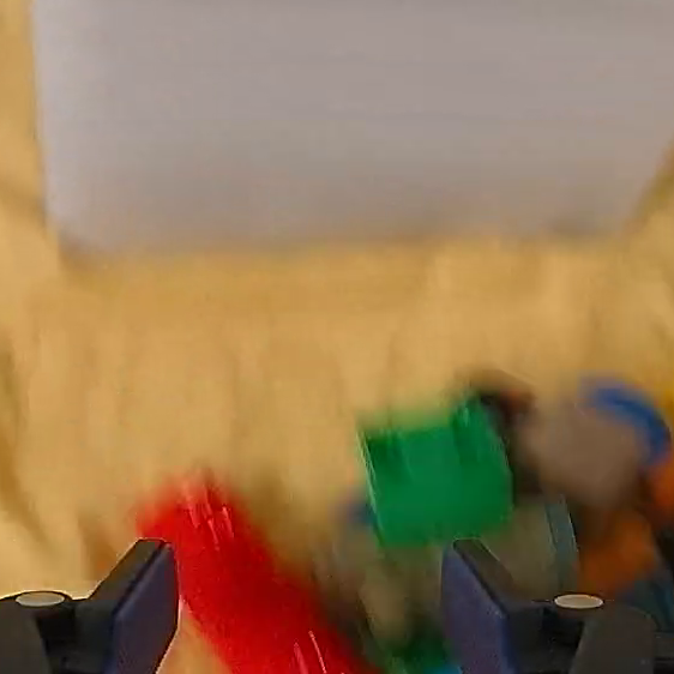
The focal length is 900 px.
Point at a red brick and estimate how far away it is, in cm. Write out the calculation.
Location: (260, 623)
Edges: (207, 648), (311, 575)
Size in pixels = √((311 - 207)² + (648 - 575)²) = 127 px
Real size ≈ 2.9 cm
Depth = focal length · real size / size in pixels = 900 · 2.9 / 127 = 20.6 cm
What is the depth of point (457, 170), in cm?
29.3
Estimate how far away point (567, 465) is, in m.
0.21
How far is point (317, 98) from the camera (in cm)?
25.4
